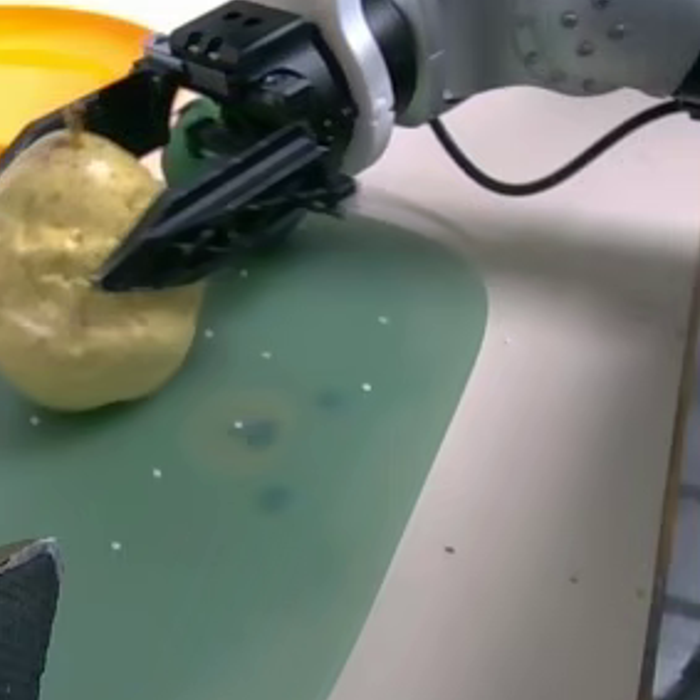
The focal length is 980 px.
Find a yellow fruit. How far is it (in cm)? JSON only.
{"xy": [77, 347], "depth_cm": 28.2}
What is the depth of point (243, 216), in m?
0.288
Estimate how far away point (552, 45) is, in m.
0.329
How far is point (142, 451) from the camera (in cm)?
30.0
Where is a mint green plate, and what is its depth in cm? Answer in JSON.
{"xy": [226, 515], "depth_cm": 28.2}
